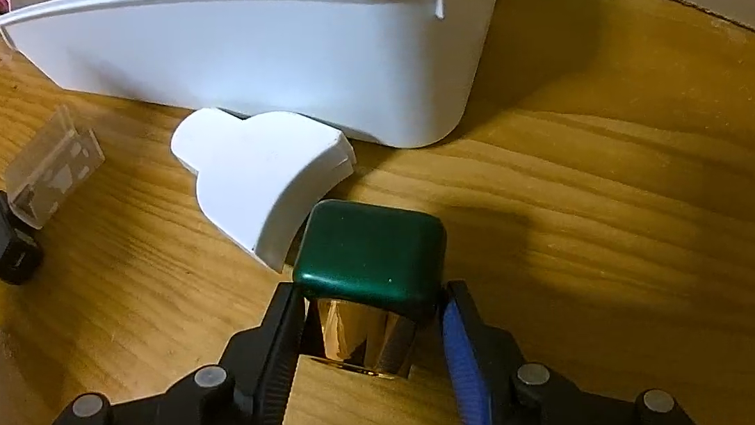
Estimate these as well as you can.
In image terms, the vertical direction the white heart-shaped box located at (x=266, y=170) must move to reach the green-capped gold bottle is down.
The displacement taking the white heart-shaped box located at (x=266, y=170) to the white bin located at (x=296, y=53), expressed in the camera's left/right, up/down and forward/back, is 0.014 metres right, 0.038 metres up and 0.020 metres back.
